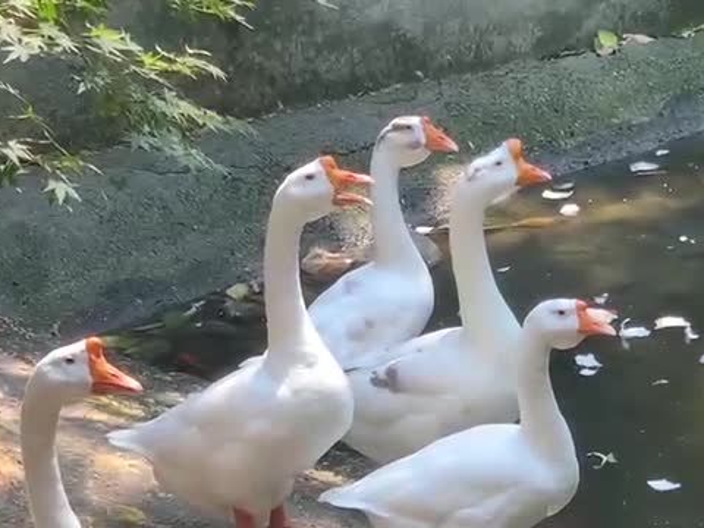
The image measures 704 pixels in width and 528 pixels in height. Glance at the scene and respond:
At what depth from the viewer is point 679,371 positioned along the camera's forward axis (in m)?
5.46

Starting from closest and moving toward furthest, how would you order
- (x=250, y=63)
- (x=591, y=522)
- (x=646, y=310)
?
(x=591, y=522)
(x=646, y=310)
(x=250, y=63)

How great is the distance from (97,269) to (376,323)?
1721mm

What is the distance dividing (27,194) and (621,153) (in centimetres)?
308

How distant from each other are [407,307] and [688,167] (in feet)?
10.2

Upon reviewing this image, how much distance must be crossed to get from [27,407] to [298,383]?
80 cm

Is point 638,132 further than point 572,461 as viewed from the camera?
Yes

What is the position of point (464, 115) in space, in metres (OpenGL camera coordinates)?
(0.55, 0.73, -7.71)

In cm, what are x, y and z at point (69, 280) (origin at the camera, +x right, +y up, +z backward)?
(-111, -7, -613)

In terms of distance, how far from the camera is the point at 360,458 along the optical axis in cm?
502

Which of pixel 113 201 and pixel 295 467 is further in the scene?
pixel 113 201

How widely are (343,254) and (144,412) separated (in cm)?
186

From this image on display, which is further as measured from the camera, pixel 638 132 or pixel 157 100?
pixel 638 132

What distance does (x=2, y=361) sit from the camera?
509 cm

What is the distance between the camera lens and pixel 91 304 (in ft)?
19.9

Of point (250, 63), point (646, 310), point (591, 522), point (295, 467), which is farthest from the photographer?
point (250, 63)

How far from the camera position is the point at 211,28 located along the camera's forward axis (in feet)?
23.7

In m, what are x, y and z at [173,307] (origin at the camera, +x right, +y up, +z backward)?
(-0.70, -0.17, -6.18)

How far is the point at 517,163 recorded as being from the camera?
471 cm

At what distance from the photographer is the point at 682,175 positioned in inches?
298

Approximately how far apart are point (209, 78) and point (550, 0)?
2263mm

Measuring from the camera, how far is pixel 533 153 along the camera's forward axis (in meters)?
7.69

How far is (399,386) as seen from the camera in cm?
447
